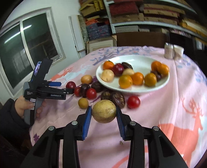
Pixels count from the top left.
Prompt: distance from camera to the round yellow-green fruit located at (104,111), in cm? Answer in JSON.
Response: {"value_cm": 11.6}

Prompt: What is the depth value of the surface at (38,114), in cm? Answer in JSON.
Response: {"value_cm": 17.7}

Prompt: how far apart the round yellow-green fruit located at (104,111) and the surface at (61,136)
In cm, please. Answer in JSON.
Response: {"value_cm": 7.1}

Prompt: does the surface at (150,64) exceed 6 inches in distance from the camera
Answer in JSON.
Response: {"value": true}

